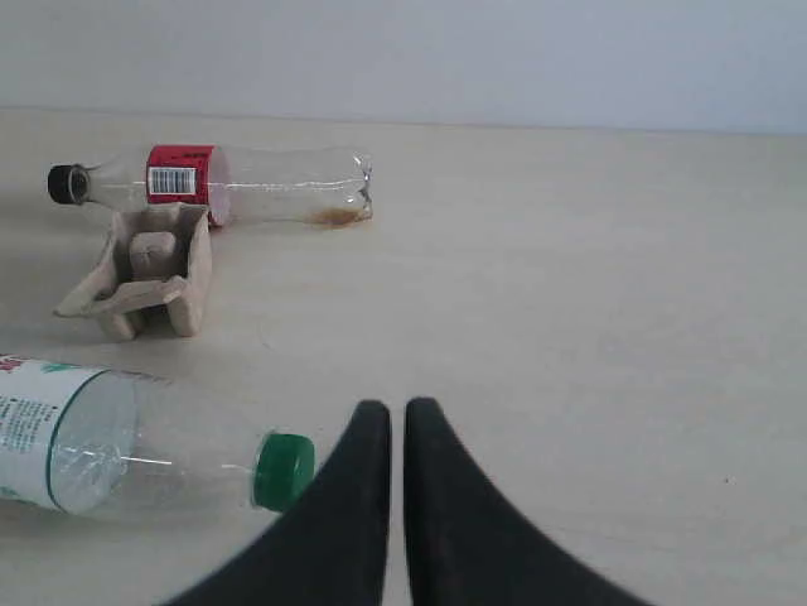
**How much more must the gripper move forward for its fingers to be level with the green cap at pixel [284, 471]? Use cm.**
Something like 11.9 cm.

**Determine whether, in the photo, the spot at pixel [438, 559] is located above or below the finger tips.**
In the photo, the spot at pixel [438, 559] is below the finger tips.

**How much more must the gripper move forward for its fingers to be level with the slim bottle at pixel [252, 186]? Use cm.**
Something like 38.6 cm.

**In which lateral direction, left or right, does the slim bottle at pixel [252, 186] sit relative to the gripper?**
Confirmed: left.

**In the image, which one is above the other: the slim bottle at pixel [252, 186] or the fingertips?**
In the image, the slim bottle at pixel [252, 186] is above the fingertips.

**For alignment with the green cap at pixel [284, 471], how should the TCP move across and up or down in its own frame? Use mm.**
Move 48 mm to the left and 98 mm down.

